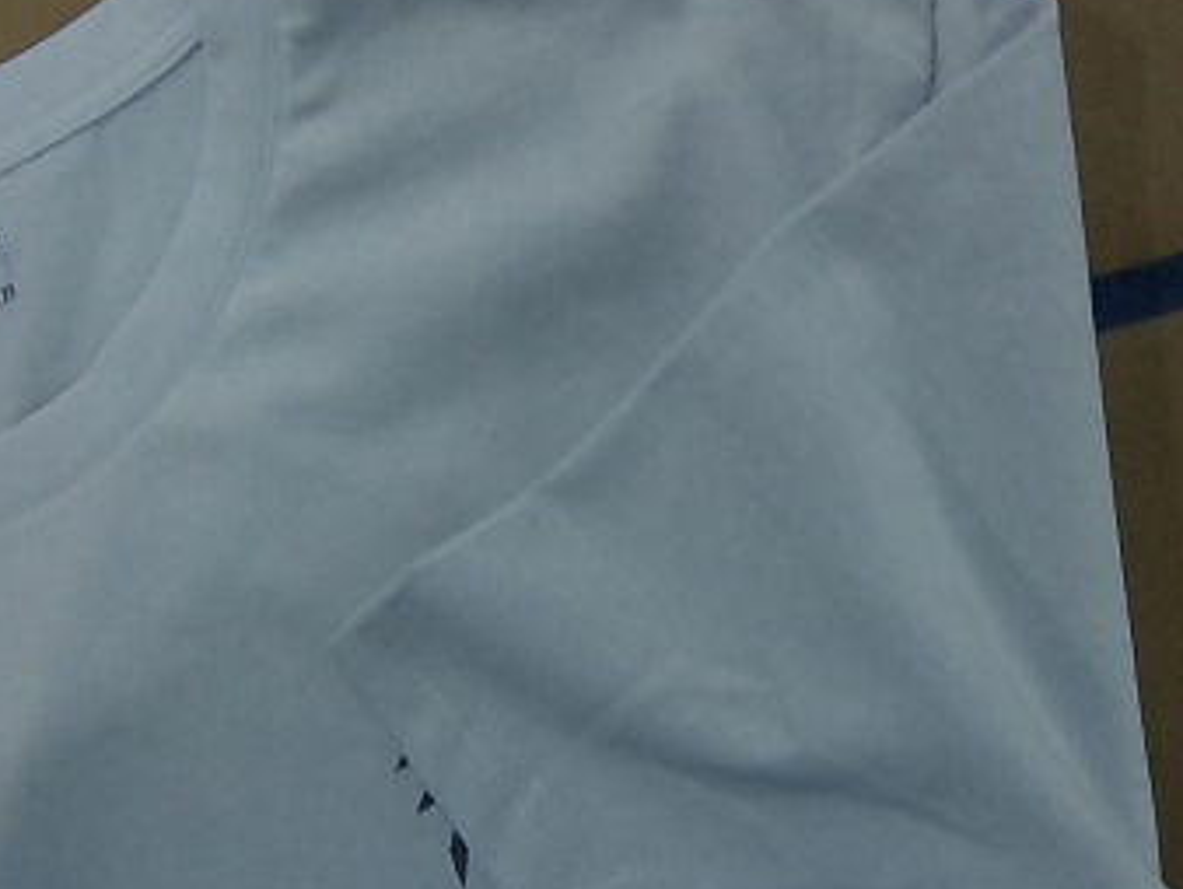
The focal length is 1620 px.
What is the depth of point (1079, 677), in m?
0.289
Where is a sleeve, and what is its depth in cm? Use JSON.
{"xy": [782, 673], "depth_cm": 30.5}
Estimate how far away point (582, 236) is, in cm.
32.1
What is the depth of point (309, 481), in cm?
33.7
